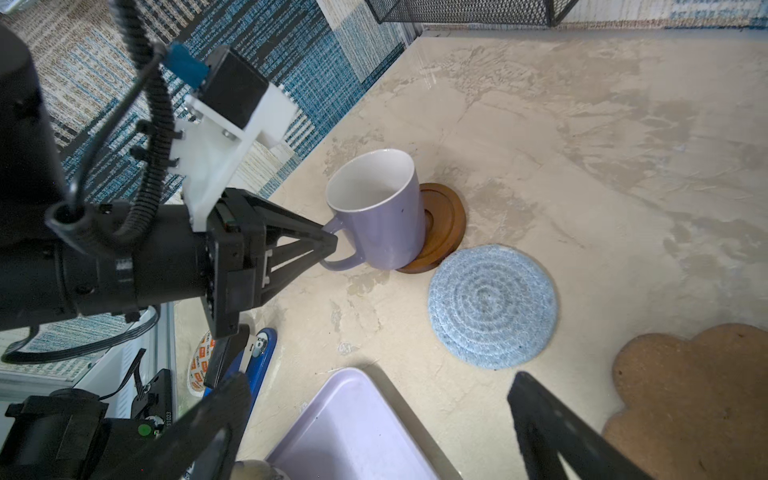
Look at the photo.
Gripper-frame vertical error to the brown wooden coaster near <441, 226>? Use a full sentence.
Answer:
For the arm to point straight at the brown wooden coaster near <441, 226>, its up/down shift in the gripper's own frame is 1.4 inches down.
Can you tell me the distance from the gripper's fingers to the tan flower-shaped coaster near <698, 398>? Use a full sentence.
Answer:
Measured from the fingertips, the tan flower-shaped coaster near <698, 398> is 7.9 inches away.
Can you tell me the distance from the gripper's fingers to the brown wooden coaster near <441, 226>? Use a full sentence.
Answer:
Measured from the fingertips, the brown wooden coaster near <441, 226> is 8.7 inches away.
